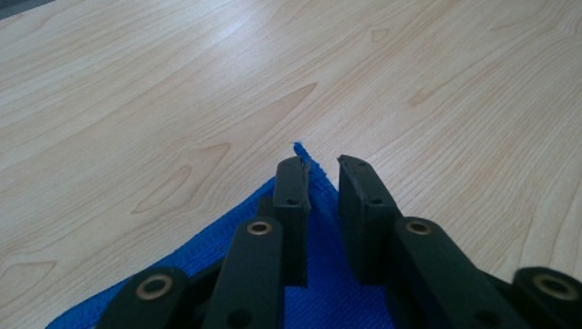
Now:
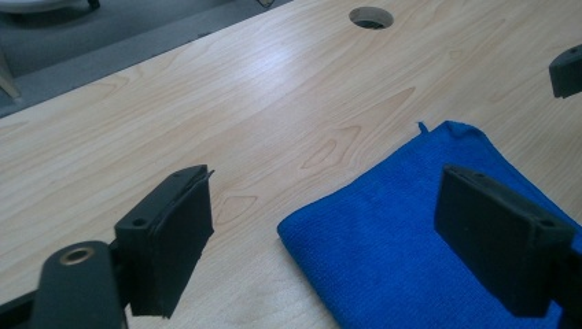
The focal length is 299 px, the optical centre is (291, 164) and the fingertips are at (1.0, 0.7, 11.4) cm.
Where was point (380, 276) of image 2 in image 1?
out of view
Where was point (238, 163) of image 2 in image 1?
[41, 208]
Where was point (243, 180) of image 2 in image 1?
[43, 235]
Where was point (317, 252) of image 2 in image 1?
out of view
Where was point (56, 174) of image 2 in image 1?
out of view
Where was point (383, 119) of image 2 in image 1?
[264, 133]
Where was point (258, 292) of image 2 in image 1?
out of view
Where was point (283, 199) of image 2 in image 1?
[94, 265]
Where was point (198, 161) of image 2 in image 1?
out of view
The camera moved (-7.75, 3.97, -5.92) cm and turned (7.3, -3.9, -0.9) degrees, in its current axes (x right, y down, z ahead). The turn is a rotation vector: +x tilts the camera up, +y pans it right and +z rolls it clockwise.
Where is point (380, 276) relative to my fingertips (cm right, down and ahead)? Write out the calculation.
In image 1: out of view, so can't triangulate
Depth ≈ 16.5 cm
Right of the camera = (x − centre x) × depth ÷ focal length = (380 − 291) × 16.5 ÷ 299 = 4.9 cm
Down from the camera = (y − centre y) × depth ÷ focal length = (276 − 164) × 16.5 ÷ 299 = 6.2 cm
Offset = (right, down, depth) − fingertips = (4.9, 6.2, 16.5) − (1.0, 0.7, 11.4) = (3.9, 5.5, 5.1) cm
Between the fingers? no
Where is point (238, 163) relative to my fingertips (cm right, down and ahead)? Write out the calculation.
In image 1: (41, 208)
Lens distortion: small
With the camera's turn undone = (41, 208) rotated by (-7.3, 3.9, 0.9) degrees = (67, 241)
Shift in x = 67 − 238 = -171 px
Pixels from centre = 67 − 291 = -224 px
Depth = (focal length × move right − pixels from centre × move ahead) ÷ shift = (299 × (-7.75) − (-224) × (-5.92)) ÷ (-171) = (-2317.25 − 1326.08) ÷ (-171) = -3643.33 ÷ (-171) = 21.3 cm
Right of the camera = (x − centre x) × depth ÷ focal length = (238 − 291) × 21.3 ÷ 299 = -3.8 cm
Down from the camera = (y − centre y) × depth ÷ focal length = (163 − 164) × 21.3 ÷ 299 = -0.1 cm
Offset = (right, down, depth) − fingertips = (-3.8, -0.1, 21.3) − (1.0, 0.7, 11.4) = (-4.8, -0.8, 9.9) cm
Between the fingers? no
